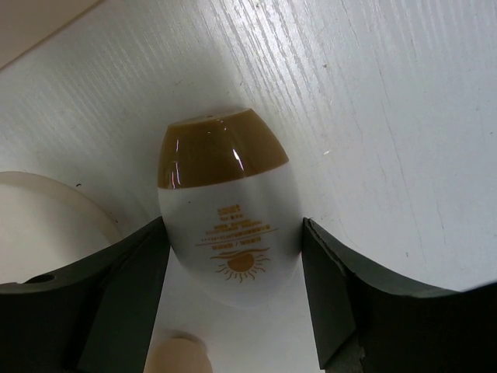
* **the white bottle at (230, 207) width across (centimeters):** 6
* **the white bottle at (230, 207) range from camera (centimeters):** 12
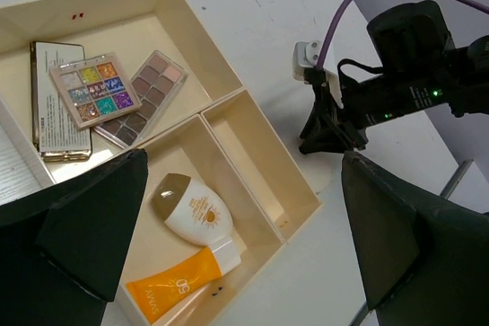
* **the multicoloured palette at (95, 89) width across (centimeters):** 7
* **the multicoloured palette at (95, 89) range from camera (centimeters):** 37
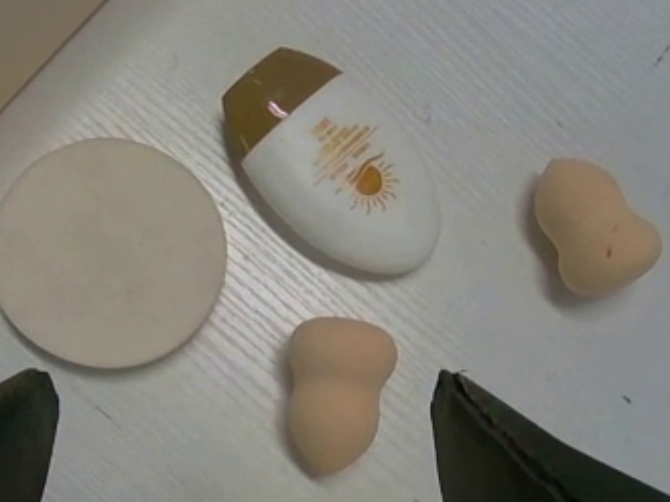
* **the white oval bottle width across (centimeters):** 6
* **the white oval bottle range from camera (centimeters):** 30
